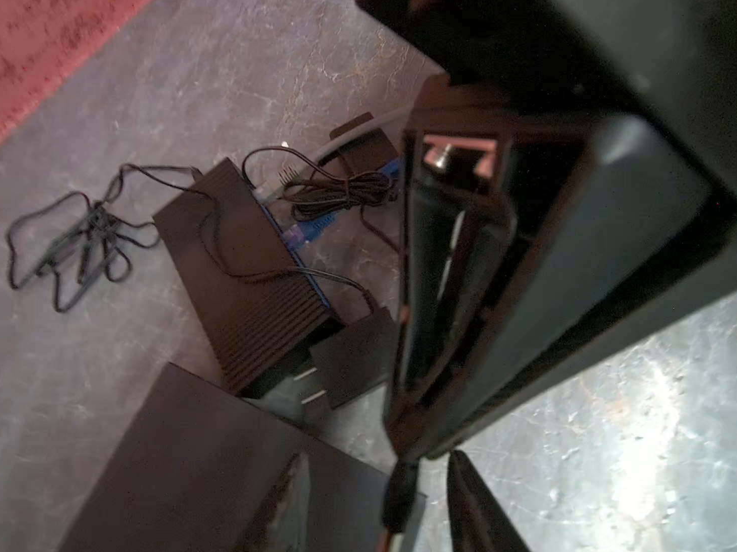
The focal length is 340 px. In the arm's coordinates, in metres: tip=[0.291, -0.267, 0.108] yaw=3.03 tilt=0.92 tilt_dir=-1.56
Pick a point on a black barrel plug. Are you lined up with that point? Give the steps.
Black barrel plug: at (394, 506)
Spot straight below the gripper: (375, 474)
Offset right in the picture ≈ 0.005 m
Offset up in the picture ≈ -0.007 m
Picture right, in the arm's axes = (cos(yaw), sin(yaw)) = (cos(3.03), sin(3.03)) = (-0.994, 0.111)
Picture up, in the arm's axes = (-sin(yaw), cos(yaw)) = (-0.111, -0.994)
Move = offset right × picture right + offset up × picture up = 0.005 × (-0.994, 0.111) + (-0.007) × (-0.111, -0.994) = (-0.004, 0.008) m
Goal = tip + move = (0.291, -0.267) + (-0.004, 0.008) = (0.287, -0.259) m
Distance to move = √((-0.004)² + 0.008²) = 0.009 m
Lined up (within 0.02 m)? 0.009 < 0.02, so yes
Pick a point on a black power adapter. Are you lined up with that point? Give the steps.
Black power adapter: at (353, 354)
Spot straight below the gripper: (375, 474)
Offset right in the picture ≈ -0.024 m
Offset up in the picture ≈ 0.050 m
Picture right, in the arm's axes = (cos(yaw), sin(yaw)) = (cos(3.03), sin(3.03)) = (-0.994, 0.111)
Picture up, in the arm's axes = (-sin(yaw), cos(yaw)) = (-0.111, -0.994)
Move = offset right × picture right + offset up × picture up = -0.024 × (-0.994, 0.111) + 0.050 × (-0.111, -0.994) = (0.018, -0.052) m
Goal = tip + move = (0.291, -0.267) + (0.018, -0.052) = (0.309, -0.319) m
Distance to move = √(0.018² + (-0.052)²) = 0.055 m
Lined up (within 0.02 m)? 0.055 ≥ 0.02, so no
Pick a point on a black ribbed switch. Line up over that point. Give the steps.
Black ribbed switch: at (243, 271)
Spot straight below the gripper: (375, 474)
Offset right in the picture ≈ -0.093 m
Offset up in the picture ≈ 0.099 m
Picture right, in the arm's axes = (cos(yaw), sin(yaw)) = (cos(3.03), sin(3.03)) = (-0.994, 0.111)
Picture up, in the arm's axes = (-sin(yaw), cos(yaw)) = (-0.111, -0.994)
Move = offset right × picture right + offset up × picture up = -0.093 × (-0.994, 0.111) + 0.099 × (-0.111, -0.994) = (0.081, -0.109) m
Goal = tip + move = (0.291, -0.267) + (0.081, -0.109) = (0.372, -0.376) m
Distance to move = √(0.081² + (-0.109)²) = 0.136 m
Already lined up (within 0.02 m)? 0.136 ≥ 0.02, so no
